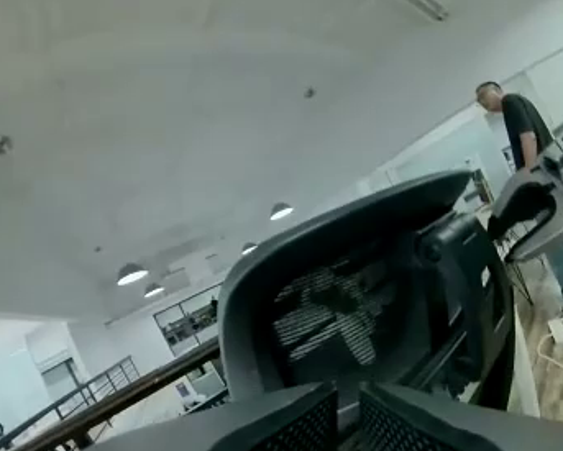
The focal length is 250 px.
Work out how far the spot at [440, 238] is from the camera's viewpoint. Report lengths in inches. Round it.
5 in
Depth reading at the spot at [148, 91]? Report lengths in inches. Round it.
101 in
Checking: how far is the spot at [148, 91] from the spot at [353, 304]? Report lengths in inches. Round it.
127 in
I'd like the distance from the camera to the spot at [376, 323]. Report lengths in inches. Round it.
7 in
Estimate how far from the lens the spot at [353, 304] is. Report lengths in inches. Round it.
7 in
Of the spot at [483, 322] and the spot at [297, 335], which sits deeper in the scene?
the spot at [297, 335]
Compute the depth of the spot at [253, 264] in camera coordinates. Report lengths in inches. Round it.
6 in
